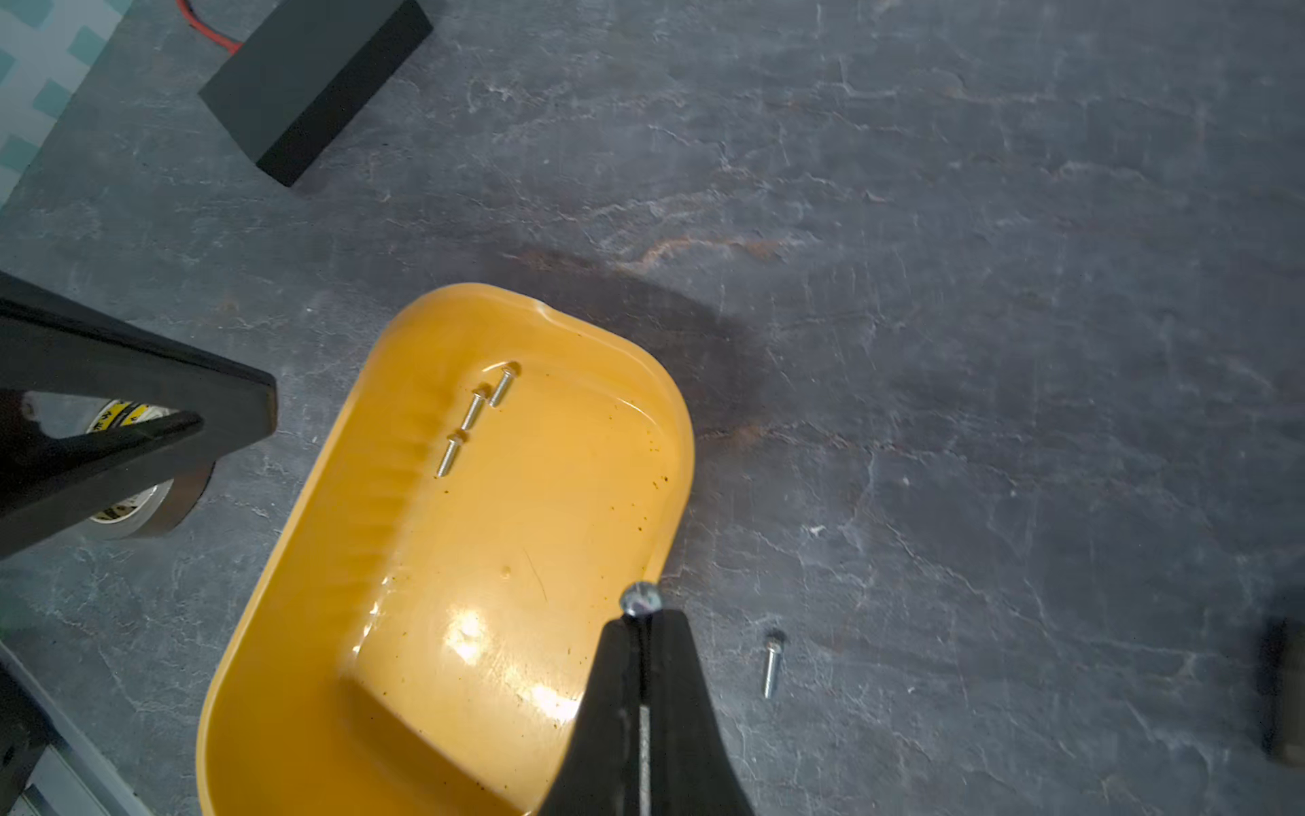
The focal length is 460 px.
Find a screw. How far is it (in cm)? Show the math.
Position in the image: (455, 437)
Edges: (437, 476), (459, 432)
Span in the image = √((459 − 437)² + (476 − 432)²) = 49 px
Real span ≈ 2.7 cm
Depth = focal length × real span ÷ span in the image = 460 × 2.7 ÷ 49 = 25.3 cm
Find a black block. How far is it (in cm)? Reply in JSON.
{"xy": [323, 52], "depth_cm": 32.9}
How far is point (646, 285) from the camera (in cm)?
27.0
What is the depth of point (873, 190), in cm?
25.5
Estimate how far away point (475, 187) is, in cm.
30.9
